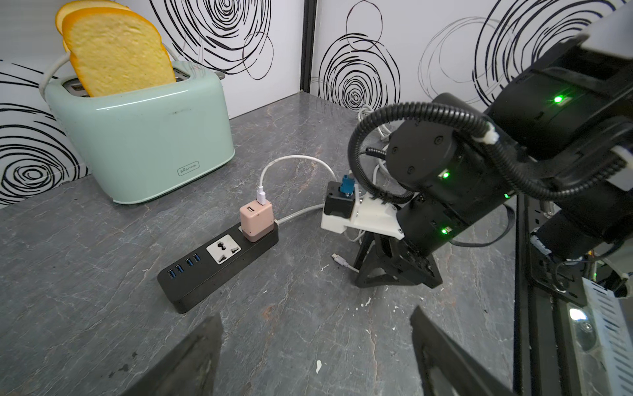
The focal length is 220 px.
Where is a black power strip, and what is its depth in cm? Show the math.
Pixel: (194, 277)
Edges: (208, 241), (233, 276)
Apparent size = sqrt((233 - 208)^2 + (276 - 241)^2) = 43 px
Real size ≈ 5.6 cm
Depth = focal length * real size / apparent size = 220 * 5.6 / 43 = 28.7 cm
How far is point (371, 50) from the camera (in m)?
0.691
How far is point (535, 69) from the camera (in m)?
0.184
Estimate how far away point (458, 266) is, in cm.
35.5
